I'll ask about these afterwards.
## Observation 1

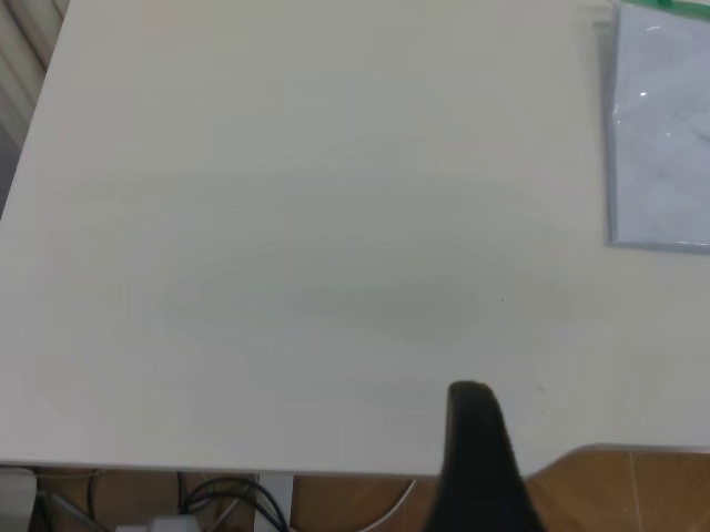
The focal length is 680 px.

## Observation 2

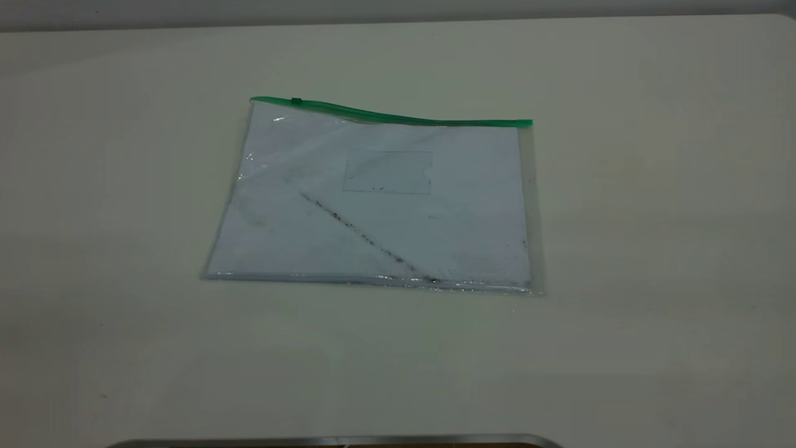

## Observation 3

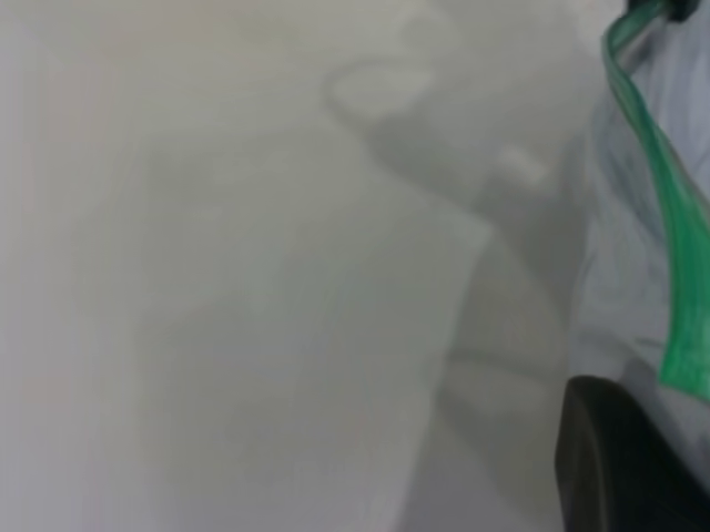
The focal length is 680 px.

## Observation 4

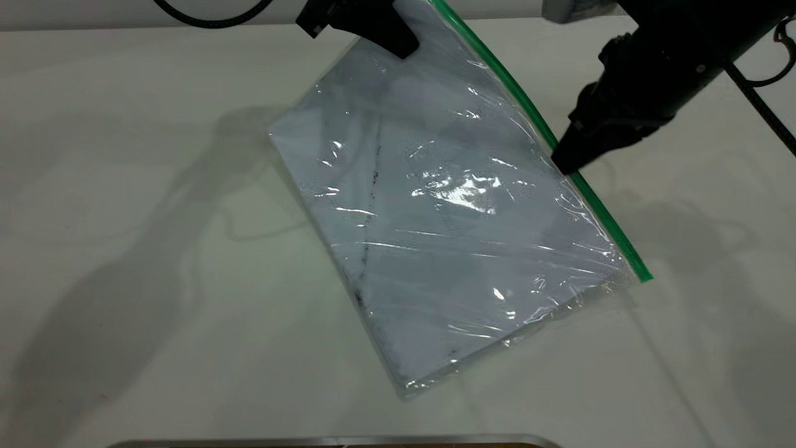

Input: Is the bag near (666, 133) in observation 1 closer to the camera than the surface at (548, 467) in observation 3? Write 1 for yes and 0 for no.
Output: 0
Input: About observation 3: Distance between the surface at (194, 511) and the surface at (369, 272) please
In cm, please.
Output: 12.6
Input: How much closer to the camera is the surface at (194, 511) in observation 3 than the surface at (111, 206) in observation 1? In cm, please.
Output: 26.5
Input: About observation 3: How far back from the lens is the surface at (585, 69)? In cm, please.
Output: 36.2
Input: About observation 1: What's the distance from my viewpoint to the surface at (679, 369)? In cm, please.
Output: 47.4
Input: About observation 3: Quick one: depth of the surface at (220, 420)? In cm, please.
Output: 28.4
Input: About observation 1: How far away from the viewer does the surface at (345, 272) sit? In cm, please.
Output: 50.8
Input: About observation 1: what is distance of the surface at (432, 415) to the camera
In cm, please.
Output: 46.0
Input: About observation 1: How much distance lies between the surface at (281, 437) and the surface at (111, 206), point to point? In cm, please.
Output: 22.9
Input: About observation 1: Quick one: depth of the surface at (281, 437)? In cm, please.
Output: 45.4
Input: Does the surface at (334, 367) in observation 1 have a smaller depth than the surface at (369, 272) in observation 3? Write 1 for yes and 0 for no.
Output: 0
